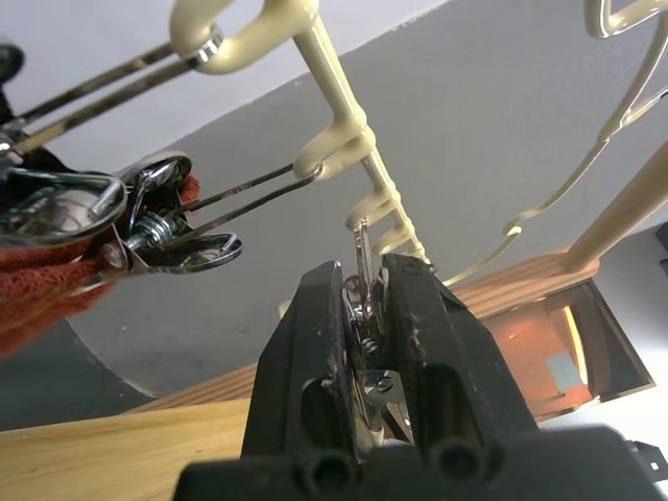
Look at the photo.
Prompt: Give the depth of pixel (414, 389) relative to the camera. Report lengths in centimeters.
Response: 6.7 centimeters

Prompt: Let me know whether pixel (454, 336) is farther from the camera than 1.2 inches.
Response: yes

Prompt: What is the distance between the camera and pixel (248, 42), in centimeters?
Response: 6.5 centimeters

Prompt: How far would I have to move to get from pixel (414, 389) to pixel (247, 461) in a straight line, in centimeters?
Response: 2.8 centimeters

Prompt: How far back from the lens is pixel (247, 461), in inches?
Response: 2.2 inches

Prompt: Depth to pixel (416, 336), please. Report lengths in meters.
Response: 0.069 meters

